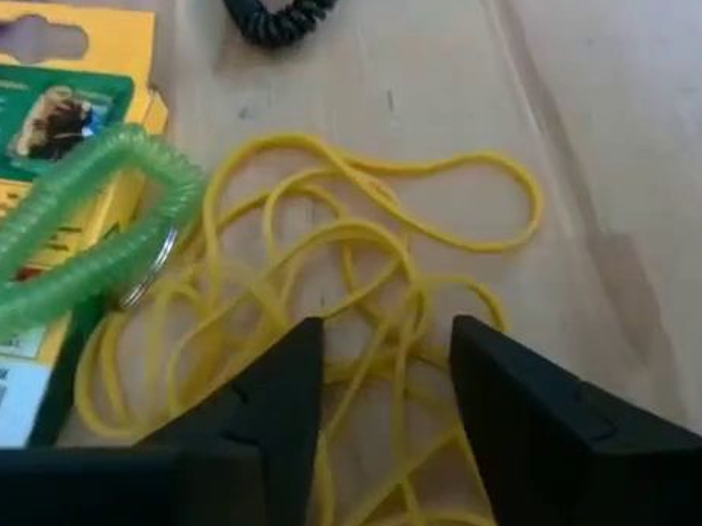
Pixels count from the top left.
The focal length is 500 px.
Depth estimate for the black coil seen at x=280, y=10, please.
139 mm
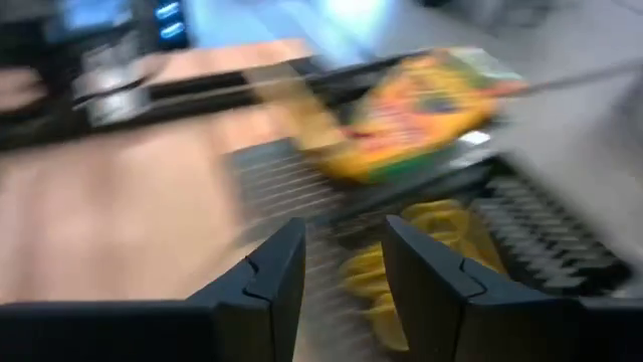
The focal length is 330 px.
Depth estimate for point x=452, y=305, please.
63 mm
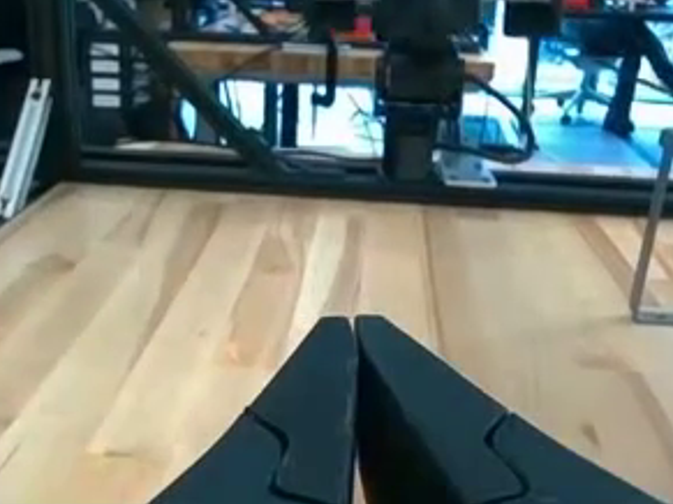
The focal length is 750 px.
Depth estimate for point x=343, y=213, please.
717 mm
